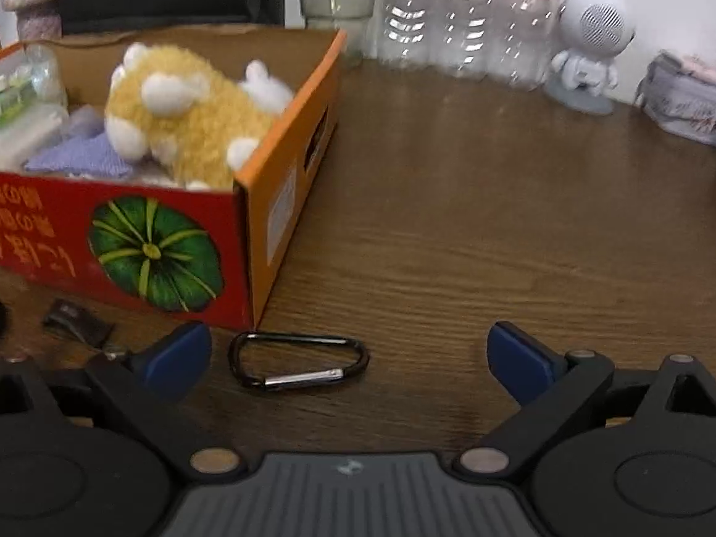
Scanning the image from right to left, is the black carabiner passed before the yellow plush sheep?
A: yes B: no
A
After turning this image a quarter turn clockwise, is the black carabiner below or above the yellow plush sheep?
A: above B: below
B
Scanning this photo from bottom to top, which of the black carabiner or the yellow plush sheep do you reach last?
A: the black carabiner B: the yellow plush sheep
B
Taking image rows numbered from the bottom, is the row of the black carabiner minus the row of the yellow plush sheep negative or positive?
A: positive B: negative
B
